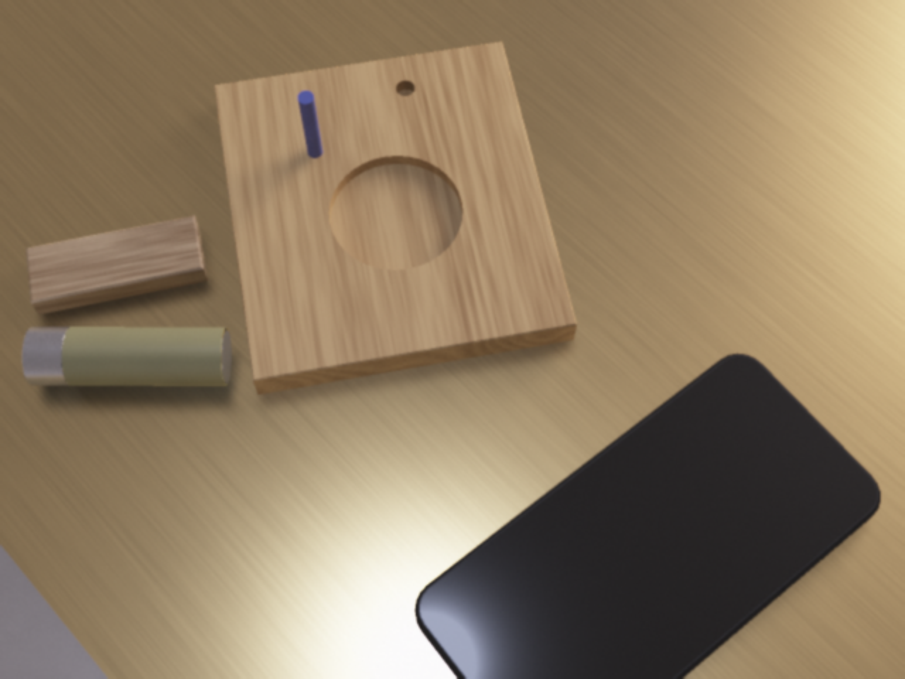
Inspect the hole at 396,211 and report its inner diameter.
Approximately 2 in.

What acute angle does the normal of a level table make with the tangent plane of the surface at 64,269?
Approximately 90 degrees.

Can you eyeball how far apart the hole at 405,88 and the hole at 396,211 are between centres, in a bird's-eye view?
Approximately 2 in.

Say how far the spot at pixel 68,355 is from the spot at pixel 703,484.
Approximately 9 in.

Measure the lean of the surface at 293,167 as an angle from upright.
Approximately 90 degrees.

